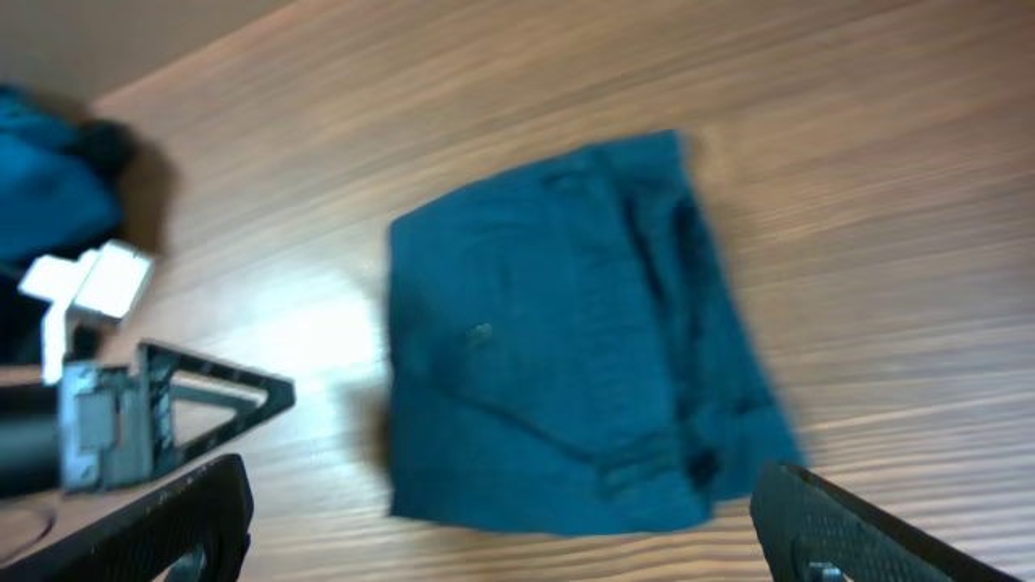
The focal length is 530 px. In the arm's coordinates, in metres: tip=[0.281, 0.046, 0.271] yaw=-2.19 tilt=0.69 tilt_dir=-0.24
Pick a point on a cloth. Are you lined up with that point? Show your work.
Cloth: pixel (587, 419)
Spot straight below the gripper: (631, 424)
Error right in the image ≈ -0.027 m
Error up in the image ≈ 0.003 m
Image right, in the arm's axes = (cos(yaw), sin(yaw)) = (cos(-2.19), sin(-2.19)) = (-0.580, -0.814)
Image up, in the arm's axes = (-sin(yaw), cos(yaw)) = (0.814, -0.580)
Move = error right * image right + error up * image up = -0.027 * (-0.580, -0.814) + 0.003 * (0.814, -0.580) = (0.018, 0.020) m
Target = tip + move = (0.281, 0.046) + (0.018, 0.020) = (0.299, 0.066) m
Distance to move = sqrt(0.018^2 + 0.020^2) = 0.027 m
Lined up (within 0.02 m)? 0.027 >= 0.02, so no
